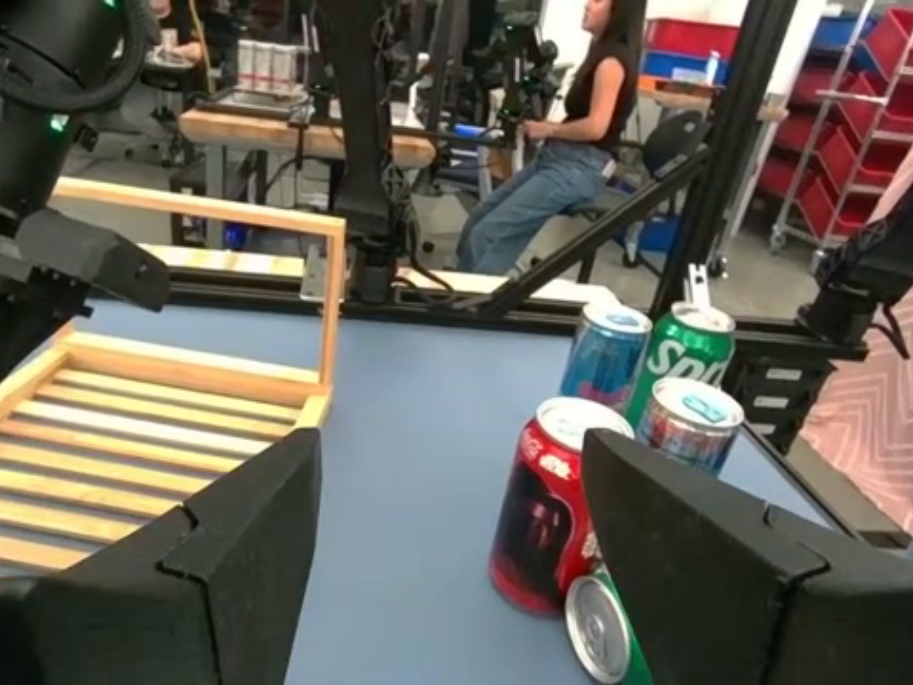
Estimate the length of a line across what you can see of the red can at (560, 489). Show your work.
Real size ~ 13.4 cm
Opposite edges: (527, 610), (586, 399)
Apparent size = sqrt((586 - 527)**2 + (610 - 399)**2) = 219 px
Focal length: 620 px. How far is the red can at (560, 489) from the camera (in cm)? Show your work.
Distance from the camera = focal length * real size / apparent size = 620 * 13.4 / 219 = 37.9 cm
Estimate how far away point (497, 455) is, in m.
0.52
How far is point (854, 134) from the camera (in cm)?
251.7
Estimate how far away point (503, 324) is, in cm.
72.9
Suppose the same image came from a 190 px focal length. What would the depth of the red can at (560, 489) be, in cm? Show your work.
Distance from the camera = focal length * real size / apparent size = 190 * 13.4 / 219 = 11.6 cm
